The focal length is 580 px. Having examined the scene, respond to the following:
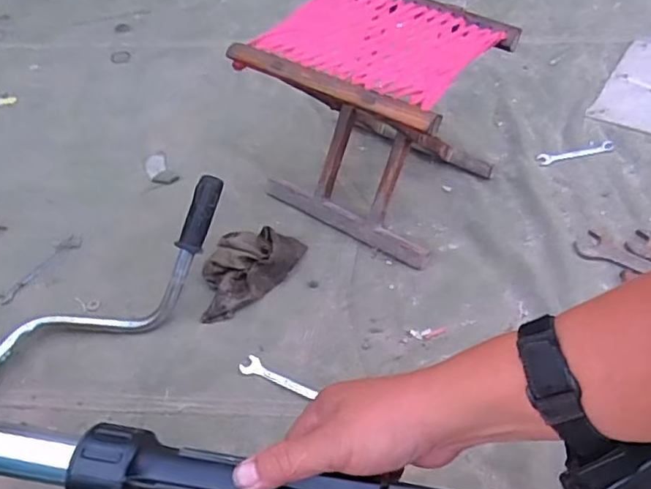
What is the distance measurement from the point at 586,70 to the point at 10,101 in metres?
1.188

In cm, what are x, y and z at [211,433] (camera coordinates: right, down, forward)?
(-14.9, 24.9, 77.0)

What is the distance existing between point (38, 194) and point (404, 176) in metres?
0.660

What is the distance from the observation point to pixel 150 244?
101.1 cm

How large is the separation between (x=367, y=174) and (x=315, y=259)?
9.87 inches

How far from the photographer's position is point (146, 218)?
104.7cm

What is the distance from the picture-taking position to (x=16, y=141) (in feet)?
3.953

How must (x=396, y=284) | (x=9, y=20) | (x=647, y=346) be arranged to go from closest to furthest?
(x=647, y=346) → (x=396, y=284) → (x=9, y=20)

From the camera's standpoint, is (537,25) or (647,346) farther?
(537,25)

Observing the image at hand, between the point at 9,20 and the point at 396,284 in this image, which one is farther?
the point at 9,20

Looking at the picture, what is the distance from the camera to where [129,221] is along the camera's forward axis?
3.436ft

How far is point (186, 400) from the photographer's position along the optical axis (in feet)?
2.651

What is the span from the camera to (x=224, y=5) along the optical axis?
149.6cm

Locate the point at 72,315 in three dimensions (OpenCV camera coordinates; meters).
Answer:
(-0.375, 0.107, 0.904)

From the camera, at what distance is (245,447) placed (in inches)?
29.67

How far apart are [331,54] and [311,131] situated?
400 mm

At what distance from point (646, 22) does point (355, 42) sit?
0.764 metres

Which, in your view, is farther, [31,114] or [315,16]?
[31,114]

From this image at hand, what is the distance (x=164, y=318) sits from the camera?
874mm

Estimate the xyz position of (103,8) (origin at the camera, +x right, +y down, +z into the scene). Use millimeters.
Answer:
(-542, -581, 1510)

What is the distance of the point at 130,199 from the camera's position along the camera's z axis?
3.536 ft

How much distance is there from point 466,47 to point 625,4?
0.701 m

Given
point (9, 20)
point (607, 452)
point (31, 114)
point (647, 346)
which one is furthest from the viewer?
point (9, 20)
